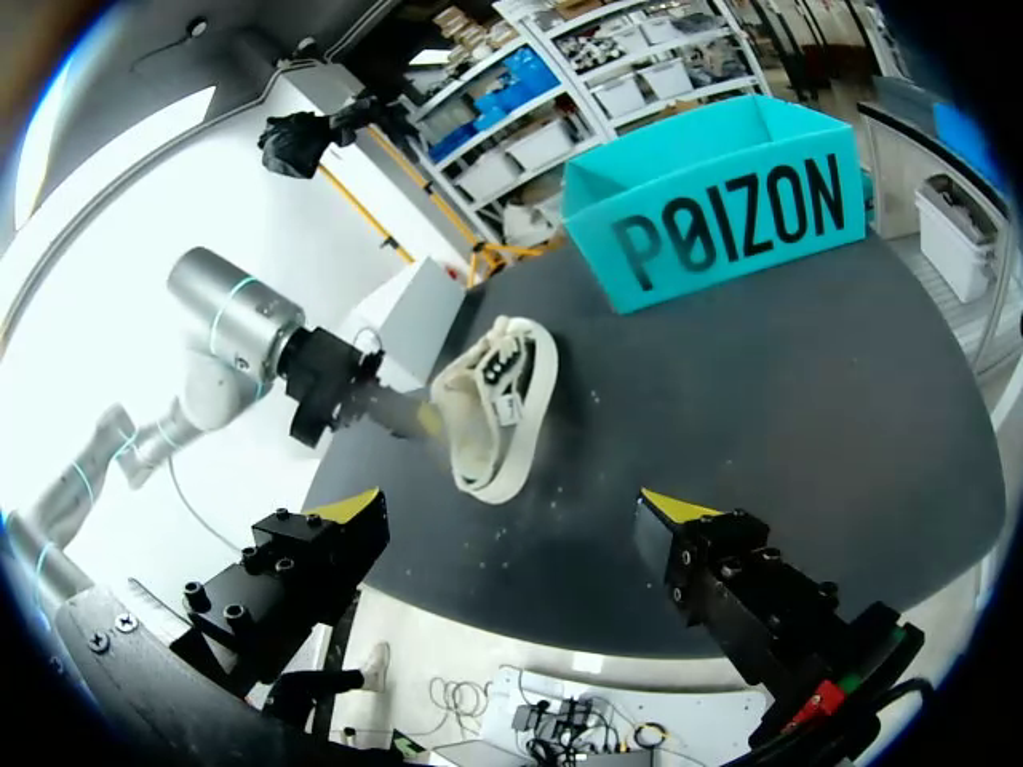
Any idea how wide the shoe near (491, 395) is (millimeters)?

138 mm

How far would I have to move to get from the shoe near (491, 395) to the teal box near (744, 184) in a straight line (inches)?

14.4 in

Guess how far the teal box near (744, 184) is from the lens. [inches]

9.8 in

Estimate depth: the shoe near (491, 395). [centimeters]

36.8 cm

